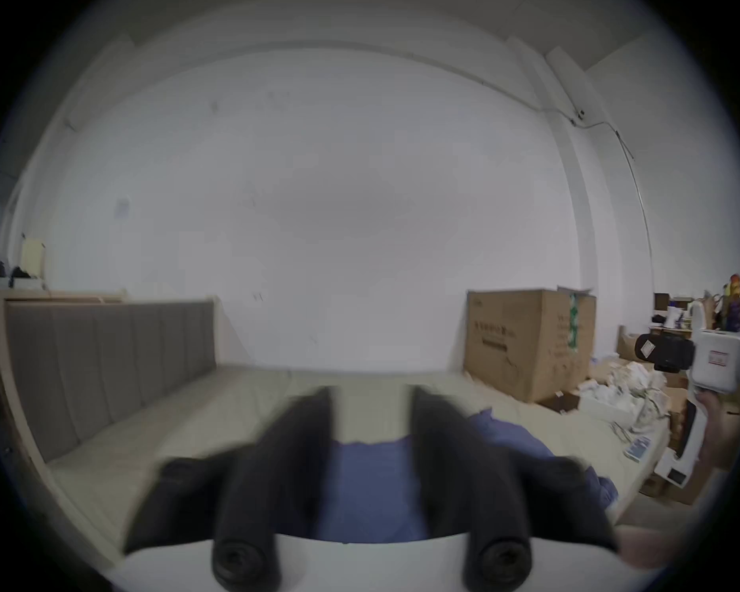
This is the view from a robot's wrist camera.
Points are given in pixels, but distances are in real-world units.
Input: how far between pixel x=408, y=317 and pixel x=422, y=155
A rough figure will do. Use a full sentence.
Output: distance from pixel x=408, y=317 to pixel x=422, y=155 is roughly 1.1 meters
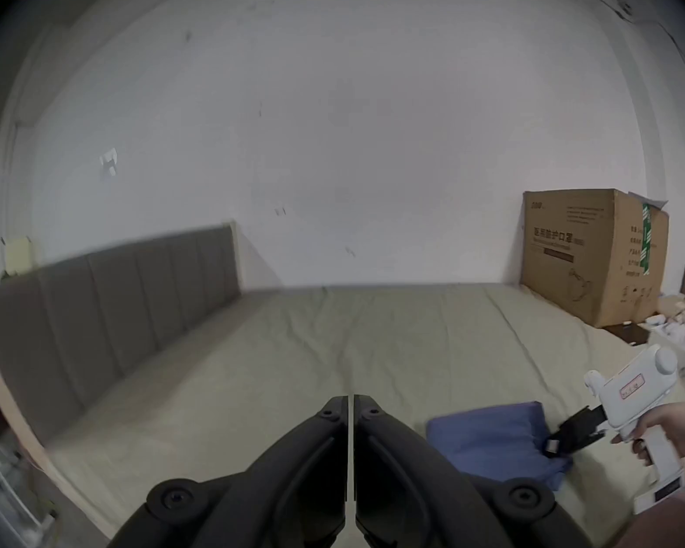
Input: how far between pixel x=281, y=126 and pixel x=503, y=311
A rough figure will do. Use a full sentence.
Output: distance from pixel x=281, y=126 to pixel x=503, y=311 is roughly 1.3 meters
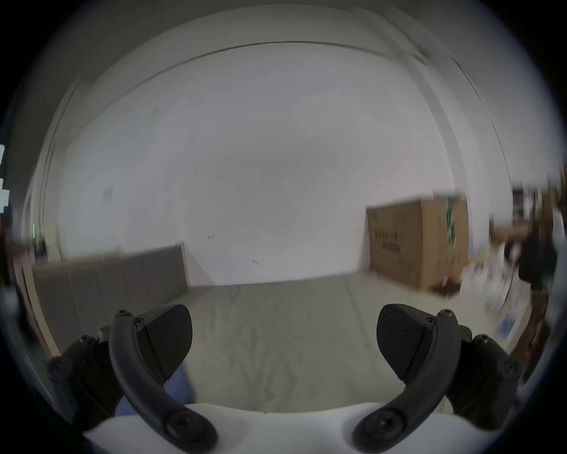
Input: how far between pixel x=246, y=272 and pixel x=251, y=204
A rough figure will do. Use a full sentence.
Output: distance from pixel x=246, y=272 to pixel x=251, y=204 is roughly 0.5 meters
